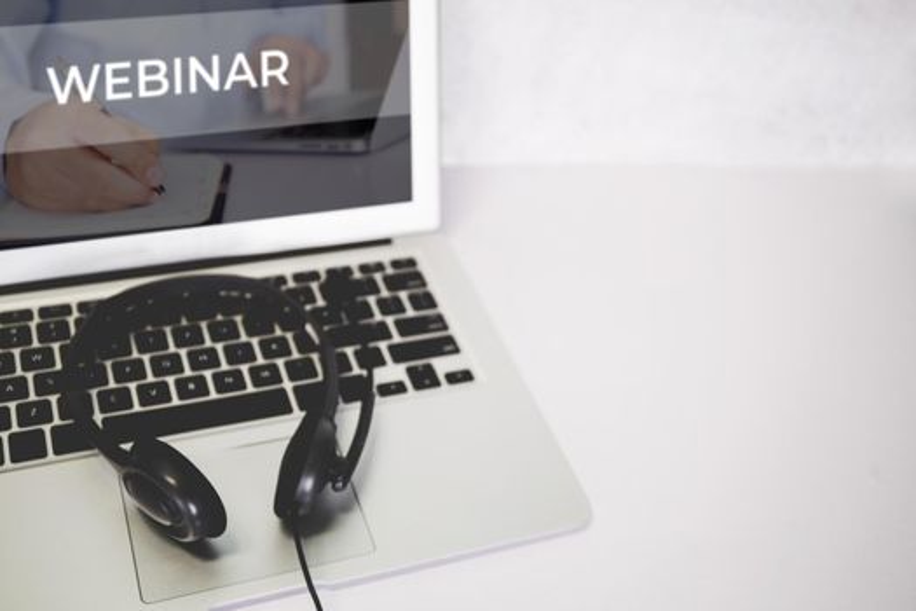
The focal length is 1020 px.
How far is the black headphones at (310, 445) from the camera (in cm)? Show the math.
Endpoints: (62, 404), (374, 404)
Real size ≈ 16.8 cm
Size in the image = 374 − 62 = 312 px
Depth = focal length × real size / size in the image = 1020 × 16.8 / 312 = 54.9 cm
